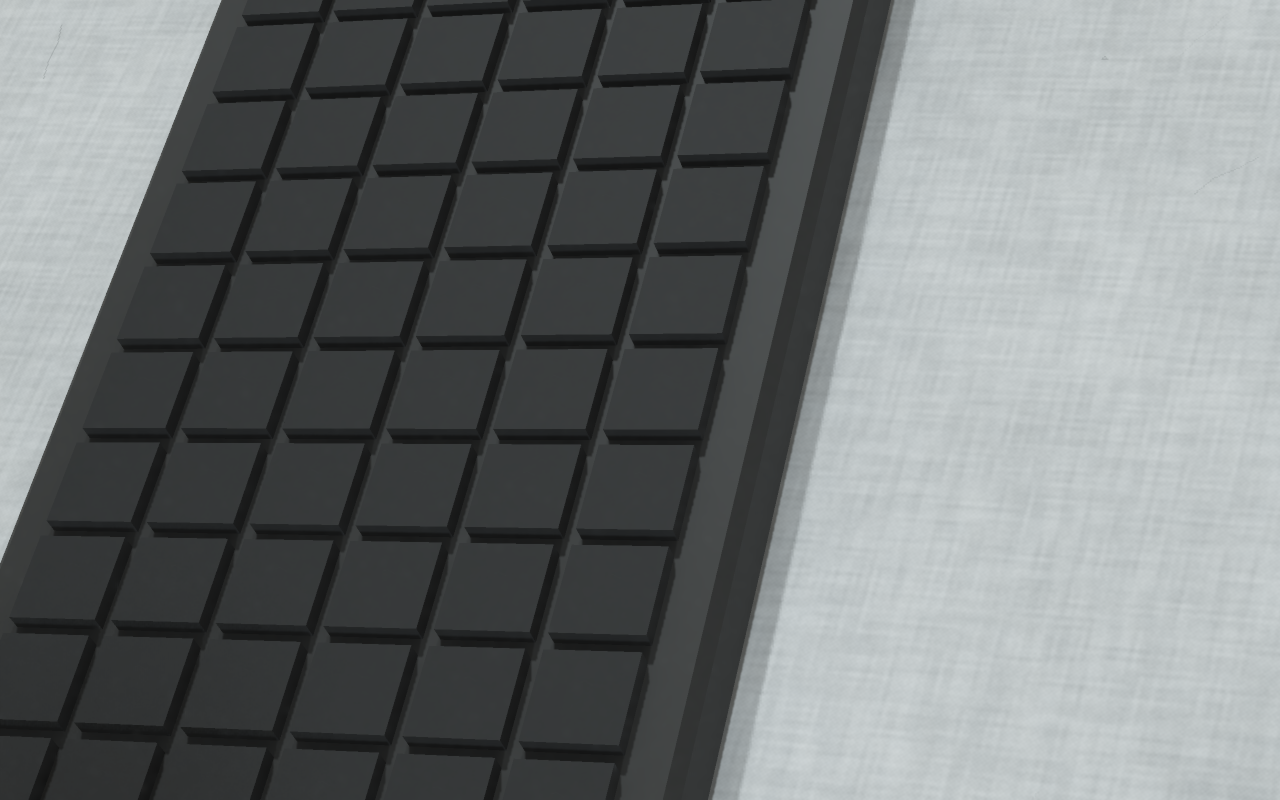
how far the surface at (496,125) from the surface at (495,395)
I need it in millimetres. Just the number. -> 58
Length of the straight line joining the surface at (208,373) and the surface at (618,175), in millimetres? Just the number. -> 77
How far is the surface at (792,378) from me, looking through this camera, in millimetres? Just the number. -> 496
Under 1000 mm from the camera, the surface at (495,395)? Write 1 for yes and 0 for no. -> 1
